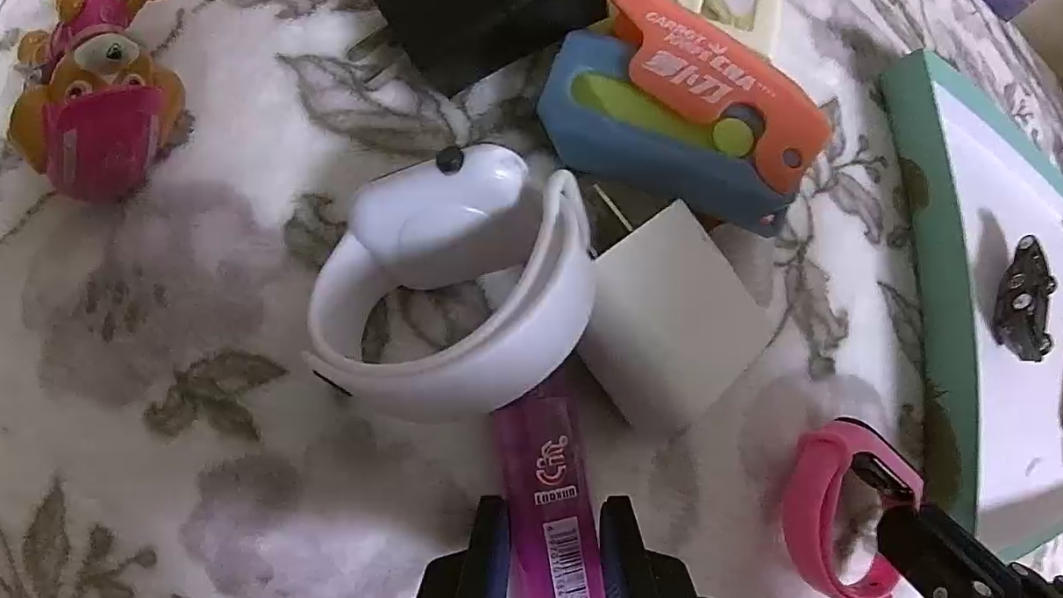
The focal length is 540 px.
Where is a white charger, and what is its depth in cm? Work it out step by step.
Location: (674, 316)
Endpoints: (609, 249), (720, 398)
Size in pixels = √((720 − 609)² + (398 − 249)²) = 186 px
Actual size ≈ 4.0 cm
Depth = focal length × actual size / size in pixels = 540 × 4.0 / 186 = 11.6 cm
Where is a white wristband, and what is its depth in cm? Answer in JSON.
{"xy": [455, 307], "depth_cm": 12.8}
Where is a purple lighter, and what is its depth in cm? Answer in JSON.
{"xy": [545, 518], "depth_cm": 11.8}
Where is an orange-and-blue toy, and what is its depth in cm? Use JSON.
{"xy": [683, 105], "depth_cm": 11.7}
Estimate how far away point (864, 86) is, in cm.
18.9
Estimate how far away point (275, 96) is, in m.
0.12
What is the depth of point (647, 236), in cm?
11.4
